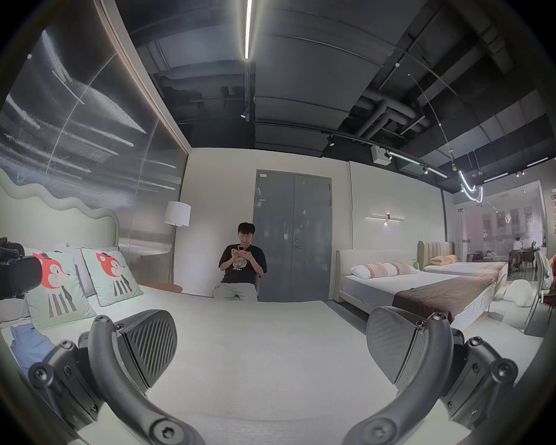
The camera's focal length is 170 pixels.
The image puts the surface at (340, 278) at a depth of 2.77 meters.
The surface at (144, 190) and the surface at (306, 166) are 2.77 meters apart.
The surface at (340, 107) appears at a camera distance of 1.92 meters.
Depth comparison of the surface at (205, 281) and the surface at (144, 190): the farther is the surface at (205, 281).
